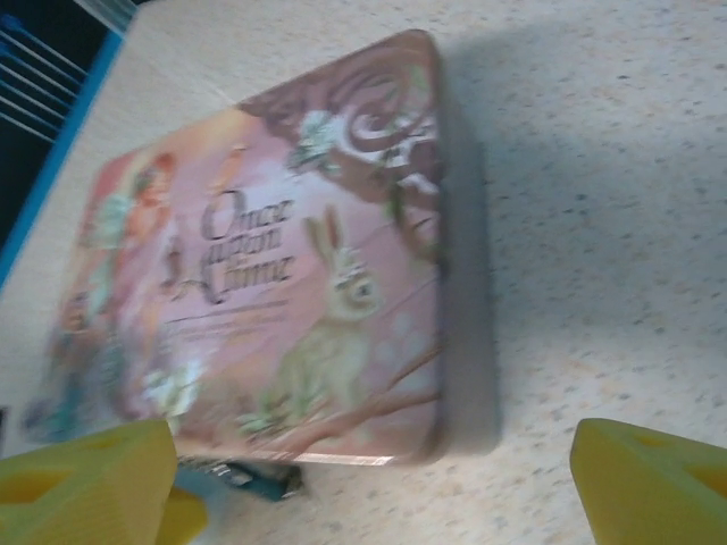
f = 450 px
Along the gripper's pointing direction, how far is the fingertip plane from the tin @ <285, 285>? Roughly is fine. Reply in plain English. Along the tool axis, the tin @ <285, 285> sits beyond the tool tip by 92 mm.
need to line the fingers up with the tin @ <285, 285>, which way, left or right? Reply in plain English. Aligning the TCP with the tin @ <285, 285> requires a shift to the left.
